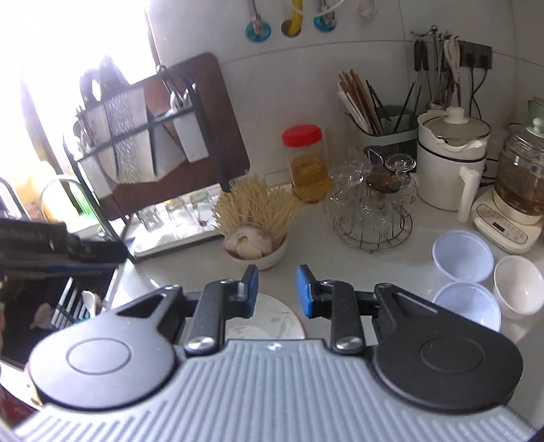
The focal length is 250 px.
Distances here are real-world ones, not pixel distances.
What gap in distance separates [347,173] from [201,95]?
13.21 inches

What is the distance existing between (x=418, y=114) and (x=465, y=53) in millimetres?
324

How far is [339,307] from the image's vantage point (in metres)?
0.076

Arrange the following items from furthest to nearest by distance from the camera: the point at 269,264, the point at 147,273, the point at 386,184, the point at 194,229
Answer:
1. the point at 194,229
2. the point at 147,273
3. the point at 269,264
4. the point at 386,184

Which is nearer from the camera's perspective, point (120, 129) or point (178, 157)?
point (120, 129)

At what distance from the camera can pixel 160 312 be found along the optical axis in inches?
2.69

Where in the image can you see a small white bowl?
(519, 285)

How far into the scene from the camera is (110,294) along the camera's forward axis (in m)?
0.475

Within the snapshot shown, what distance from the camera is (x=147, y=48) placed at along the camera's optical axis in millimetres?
441

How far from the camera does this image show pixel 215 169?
0.473 meters

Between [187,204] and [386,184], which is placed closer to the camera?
[386,184]

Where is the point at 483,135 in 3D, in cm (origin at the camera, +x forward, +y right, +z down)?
(34.8, 40.4, -14.6)

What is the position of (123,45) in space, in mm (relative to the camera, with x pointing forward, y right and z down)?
(428, -368, -402)

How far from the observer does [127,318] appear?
2.37 inches

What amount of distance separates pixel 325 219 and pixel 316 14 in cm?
47.0

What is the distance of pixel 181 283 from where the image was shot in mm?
472

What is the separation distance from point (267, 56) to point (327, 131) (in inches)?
8.98

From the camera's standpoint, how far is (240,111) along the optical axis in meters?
0.556
